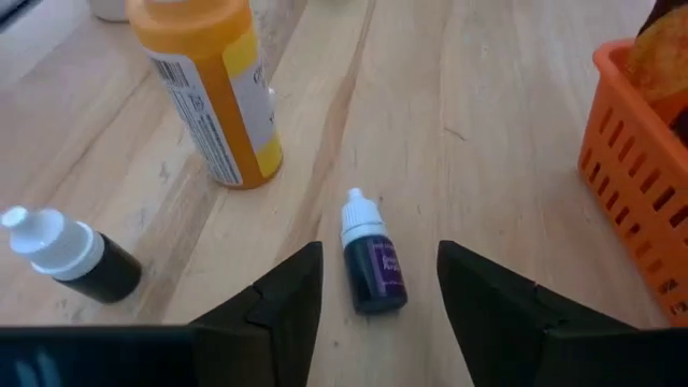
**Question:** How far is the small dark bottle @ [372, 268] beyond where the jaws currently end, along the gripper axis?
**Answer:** 0.8 centimeters

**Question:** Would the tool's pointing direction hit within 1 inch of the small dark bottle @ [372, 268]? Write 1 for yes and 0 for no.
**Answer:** 1

